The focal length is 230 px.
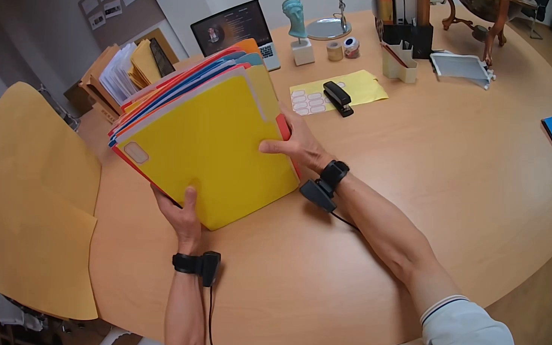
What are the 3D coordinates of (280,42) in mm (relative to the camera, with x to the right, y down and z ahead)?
(20, -525, 837)

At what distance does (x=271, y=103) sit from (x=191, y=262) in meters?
0.318

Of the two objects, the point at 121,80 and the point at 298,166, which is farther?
the point at 121,80

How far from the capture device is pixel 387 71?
0.579 meters

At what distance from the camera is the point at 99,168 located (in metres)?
0.741

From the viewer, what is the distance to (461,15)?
544mm

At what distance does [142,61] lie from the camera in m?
0.588

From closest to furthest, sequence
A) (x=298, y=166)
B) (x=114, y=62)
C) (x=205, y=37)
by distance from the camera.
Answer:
(x=298, y=166)
(x=114, y=62)
(x=205, y=37)

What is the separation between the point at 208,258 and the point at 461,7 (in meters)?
1.197

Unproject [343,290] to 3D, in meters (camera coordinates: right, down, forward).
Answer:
(0.122, 0.216, 0.369)

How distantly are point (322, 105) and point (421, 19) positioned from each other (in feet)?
1.464

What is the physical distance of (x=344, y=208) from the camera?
396 mm

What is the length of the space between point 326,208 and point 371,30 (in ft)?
2.543

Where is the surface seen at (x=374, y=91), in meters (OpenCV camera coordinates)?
(0.279, -0.221, 0.581)

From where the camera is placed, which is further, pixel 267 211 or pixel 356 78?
pixel 356 78

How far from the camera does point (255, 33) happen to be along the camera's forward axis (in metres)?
0.813

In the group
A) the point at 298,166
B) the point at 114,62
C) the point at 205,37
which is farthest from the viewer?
the point at 205,37

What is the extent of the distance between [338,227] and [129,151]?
39.0cm

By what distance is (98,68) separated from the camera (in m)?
0.523

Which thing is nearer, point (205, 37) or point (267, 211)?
point (267, 211)

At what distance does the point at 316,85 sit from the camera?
0.663 m

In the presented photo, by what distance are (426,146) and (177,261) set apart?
58.8 centimetres

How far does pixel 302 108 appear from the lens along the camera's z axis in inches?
24.46
